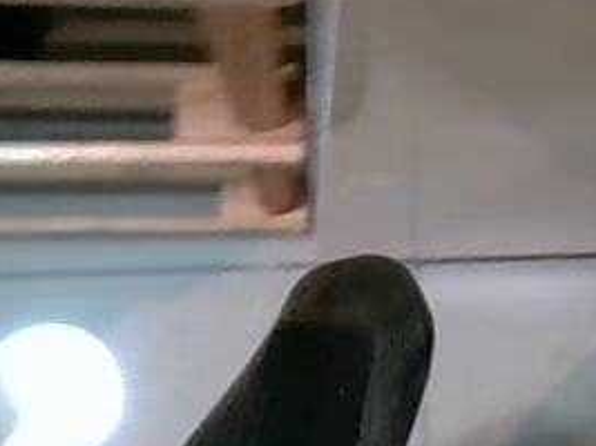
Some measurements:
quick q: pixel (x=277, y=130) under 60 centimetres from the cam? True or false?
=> true
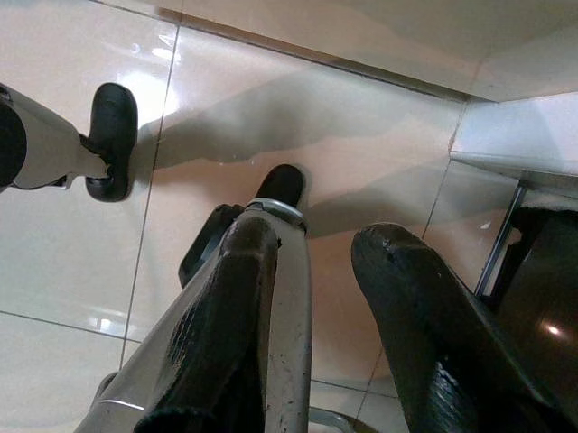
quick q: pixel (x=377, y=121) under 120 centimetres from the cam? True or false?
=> true
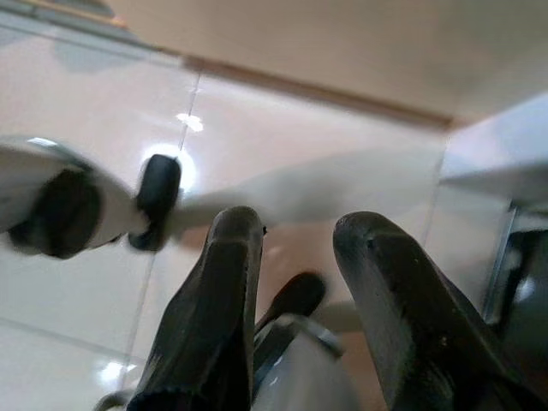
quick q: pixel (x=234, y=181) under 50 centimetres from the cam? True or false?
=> false
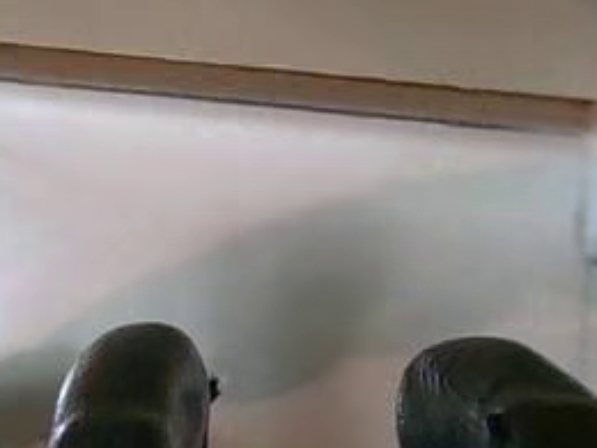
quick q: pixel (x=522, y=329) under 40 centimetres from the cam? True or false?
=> false
